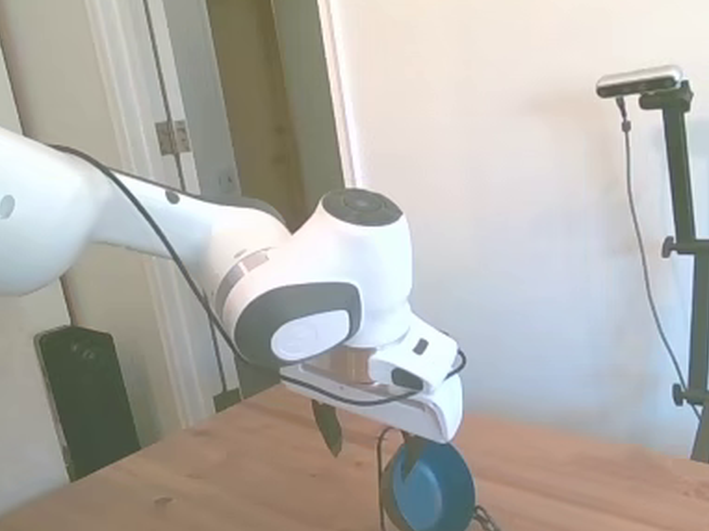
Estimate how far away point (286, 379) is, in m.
0.785
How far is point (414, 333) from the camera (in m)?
0.708
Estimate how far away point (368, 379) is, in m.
0.695
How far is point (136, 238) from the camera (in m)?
0.617
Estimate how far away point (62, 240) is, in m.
0.471
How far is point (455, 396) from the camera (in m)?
0.717
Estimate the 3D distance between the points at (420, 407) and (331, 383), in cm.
9.9
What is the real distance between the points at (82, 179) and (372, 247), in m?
0.225
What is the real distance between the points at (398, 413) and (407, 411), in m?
0.012
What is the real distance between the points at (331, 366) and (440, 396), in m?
0.109
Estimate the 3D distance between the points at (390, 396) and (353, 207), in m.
0.214
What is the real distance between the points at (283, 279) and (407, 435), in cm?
25.6
